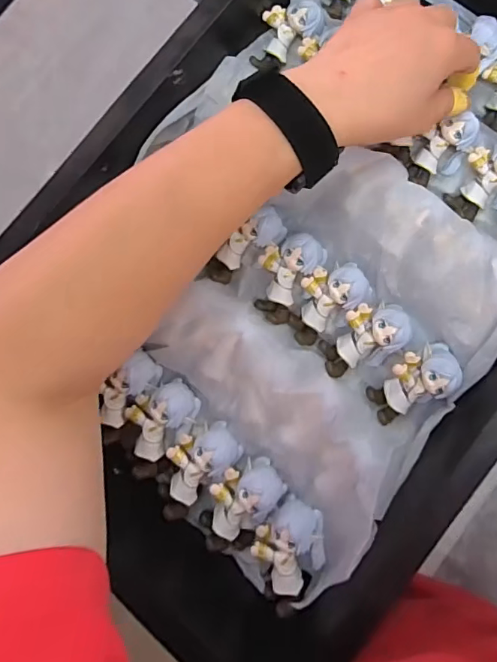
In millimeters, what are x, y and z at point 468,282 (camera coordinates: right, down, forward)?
(144, -34, 294)

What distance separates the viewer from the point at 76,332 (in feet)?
0.766

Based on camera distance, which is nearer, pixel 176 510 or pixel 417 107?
pixel 417 107

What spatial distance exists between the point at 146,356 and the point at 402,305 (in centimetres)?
18.1

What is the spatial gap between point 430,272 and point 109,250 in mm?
197

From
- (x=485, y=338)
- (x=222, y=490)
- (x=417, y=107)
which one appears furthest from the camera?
(x=222, y=490)

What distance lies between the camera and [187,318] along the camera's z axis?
1.110 feet

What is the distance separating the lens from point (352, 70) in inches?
8.22

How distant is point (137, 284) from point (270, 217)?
0.398ft

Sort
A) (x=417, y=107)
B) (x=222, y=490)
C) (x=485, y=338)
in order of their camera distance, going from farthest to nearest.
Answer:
(x=222, y=490) → (x=485, y=338) → (x=417, y=107)

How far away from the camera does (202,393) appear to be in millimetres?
362

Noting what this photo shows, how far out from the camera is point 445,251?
0.966ft

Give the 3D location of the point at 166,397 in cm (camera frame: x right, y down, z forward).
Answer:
(-5.0, 3.6, 35.0)

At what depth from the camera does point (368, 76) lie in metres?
0.207

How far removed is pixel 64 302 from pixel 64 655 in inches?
4.80

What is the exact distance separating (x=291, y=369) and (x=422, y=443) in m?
0.097

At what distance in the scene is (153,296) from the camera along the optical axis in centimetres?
24.6

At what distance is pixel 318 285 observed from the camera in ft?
1.061

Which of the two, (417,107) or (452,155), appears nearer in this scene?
(417,107)

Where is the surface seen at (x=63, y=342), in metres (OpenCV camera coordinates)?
(-0.078, -0.001, 0.231)

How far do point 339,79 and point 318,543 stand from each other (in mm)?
296

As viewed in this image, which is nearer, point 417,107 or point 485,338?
point 417,107

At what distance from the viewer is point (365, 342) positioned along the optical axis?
0.318 metres
